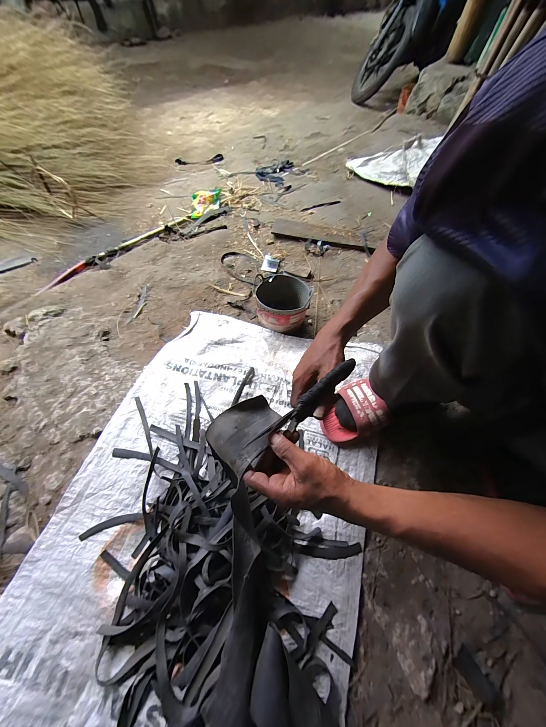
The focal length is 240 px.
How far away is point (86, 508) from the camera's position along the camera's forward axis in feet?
1.499

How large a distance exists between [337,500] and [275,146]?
192.5 centimetres

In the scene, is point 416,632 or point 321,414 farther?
point 416,632

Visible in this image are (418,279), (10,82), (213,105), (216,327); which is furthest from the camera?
(213,105)

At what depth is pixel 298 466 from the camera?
29.6 cm

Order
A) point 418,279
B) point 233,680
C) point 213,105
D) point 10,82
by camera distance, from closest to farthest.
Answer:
point 418,279 < point 233,680 < point 10,82 < point 213,105

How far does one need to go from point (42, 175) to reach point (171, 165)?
64.4 centimetres

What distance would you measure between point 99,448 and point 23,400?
0.750 feet

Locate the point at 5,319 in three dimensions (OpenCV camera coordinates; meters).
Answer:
(-0.758, -0.125, 0.689)

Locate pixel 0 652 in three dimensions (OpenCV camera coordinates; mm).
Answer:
(-403, 428, 360)

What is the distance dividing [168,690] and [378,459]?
0.486 metres

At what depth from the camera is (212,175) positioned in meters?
1.296

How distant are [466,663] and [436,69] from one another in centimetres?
245.3

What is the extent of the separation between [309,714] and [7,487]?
0.618 metres

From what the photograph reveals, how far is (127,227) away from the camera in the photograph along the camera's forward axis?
1031 millimetres

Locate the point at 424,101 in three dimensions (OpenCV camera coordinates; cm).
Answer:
(92.0, -159.4, 148.0)

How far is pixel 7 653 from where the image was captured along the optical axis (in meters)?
0.361

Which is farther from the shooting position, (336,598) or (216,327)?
(216,327)

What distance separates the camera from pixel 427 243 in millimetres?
222

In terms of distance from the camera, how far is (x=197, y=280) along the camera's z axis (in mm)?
804

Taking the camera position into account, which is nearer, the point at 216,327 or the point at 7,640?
the point at 7,640

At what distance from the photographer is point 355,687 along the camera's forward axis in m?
0.367

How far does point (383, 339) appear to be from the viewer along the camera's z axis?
67.3 cm
